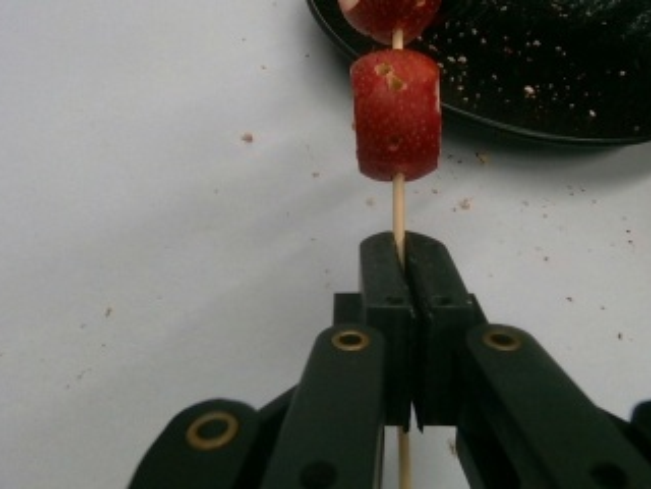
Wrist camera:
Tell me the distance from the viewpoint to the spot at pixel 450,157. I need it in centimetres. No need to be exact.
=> Around 18 centimetres.
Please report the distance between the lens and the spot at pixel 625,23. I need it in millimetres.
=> Estimated at 235 millimetres.
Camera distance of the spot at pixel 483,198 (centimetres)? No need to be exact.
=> Approximately 17 centimetres.
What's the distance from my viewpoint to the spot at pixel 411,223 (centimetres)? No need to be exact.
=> Close to 16 centimetres.
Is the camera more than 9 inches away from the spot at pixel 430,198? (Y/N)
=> N
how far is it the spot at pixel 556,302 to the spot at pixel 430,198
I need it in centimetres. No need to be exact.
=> Best guess: 6 centimetres.
